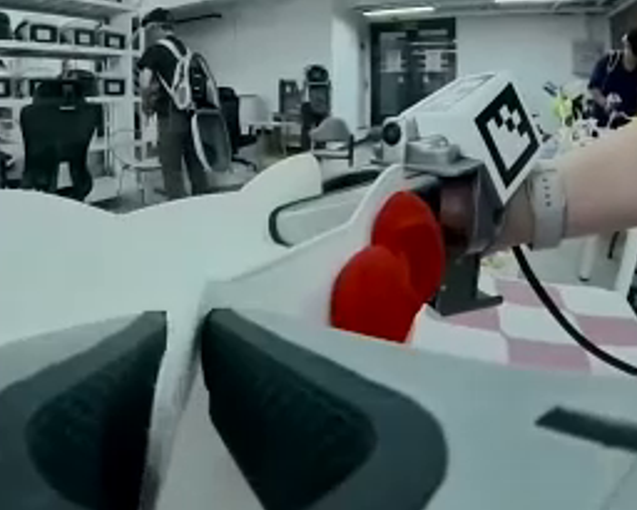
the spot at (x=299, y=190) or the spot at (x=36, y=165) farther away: the spot at (x=36, y=165)
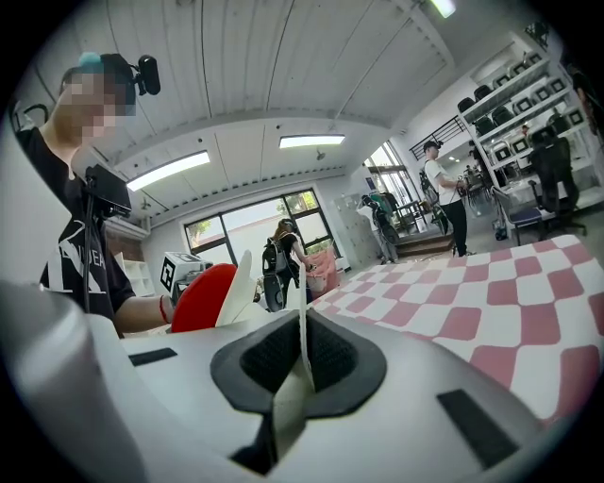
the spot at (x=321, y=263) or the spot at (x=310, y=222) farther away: the spot at (x=310, y=222)
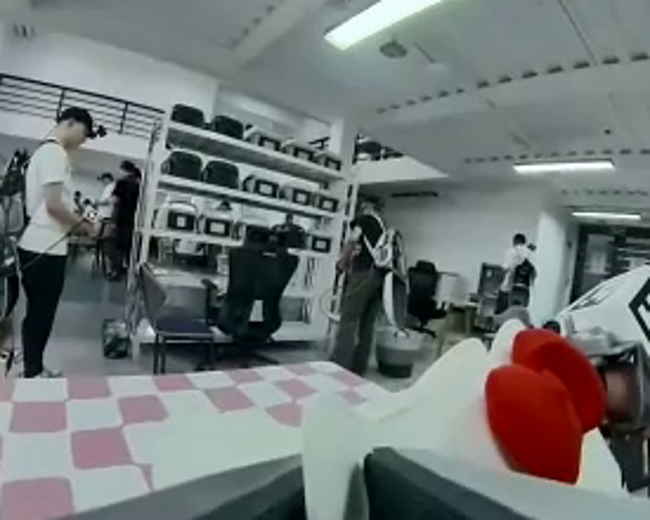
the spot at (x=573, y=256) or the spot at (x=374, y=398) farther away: the spot at (x=573, y=256)
